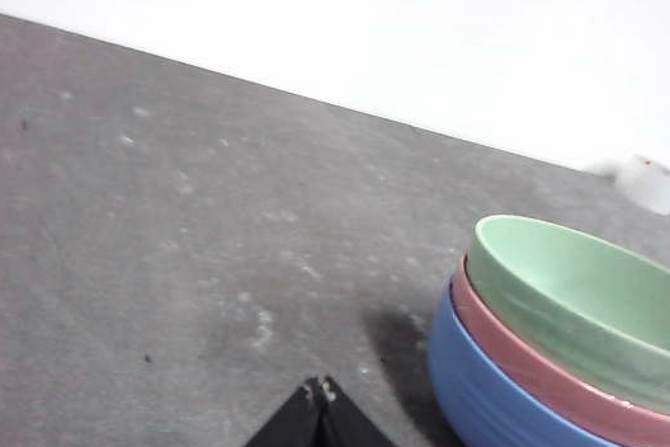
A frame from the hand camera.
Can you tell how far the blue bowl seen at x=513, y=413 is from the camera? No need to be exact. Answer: 264 mm.
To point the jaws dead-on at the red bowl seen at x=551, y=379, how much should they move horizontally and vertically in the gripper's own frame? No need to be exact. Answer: Right 100 mm, down 55 mm.
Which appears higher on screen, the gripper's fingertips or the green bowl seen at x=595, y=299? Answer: The green bowl seen at x=595, y=299.
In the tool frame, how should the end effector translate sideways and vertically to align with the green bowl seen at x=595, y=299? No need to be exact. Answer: Right 172 mm, down 66 mm.
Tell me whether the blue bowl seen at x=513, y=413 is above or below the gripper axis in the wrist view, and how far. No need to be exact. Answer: Down 78 mm.
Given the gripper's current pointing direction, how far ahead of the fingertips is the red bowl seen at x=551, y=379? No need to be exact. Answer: 103 mm.
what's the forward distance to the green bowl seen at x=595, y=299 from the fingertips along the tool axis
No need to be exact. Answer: 218 mm.
